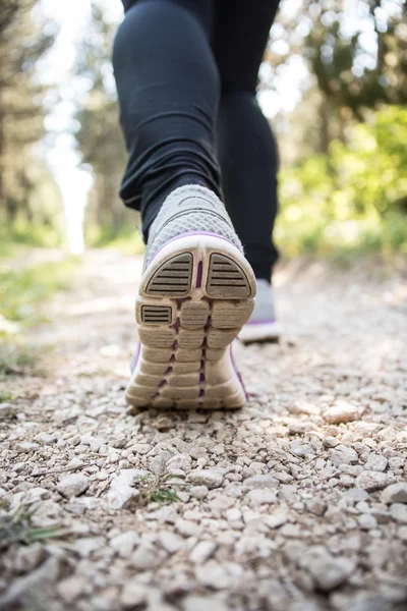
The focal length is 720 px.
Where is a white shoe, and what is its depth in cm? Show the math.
Position in the image: (190, 308)
Edge pixels: (184, 407), (200, 187)
Span in pixels = √((200 − 184)² + (407 − 187)²) = 221 px
Actual span ≈ 17.6 cm
Depth = focal length × actual span / span in pixels = 720 × 17.6 / 221 = 57.3 cm
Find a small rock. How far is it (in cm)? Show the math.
Position in the image: (326, 567)
Edge pixels: (301, 555), (347, 578)
Span in pixels = √((347 − 301)² + (578 − 555)²) = 51 px
Actual span ≈ 3.2 cm
Depth = focal length × actual span / span in pixels = 720 × 3.2 / 51 = 45.2 cm
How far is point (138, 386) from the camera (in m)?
0.645
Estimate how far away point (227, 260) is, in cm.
55.0
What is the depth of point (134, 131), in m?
0.637
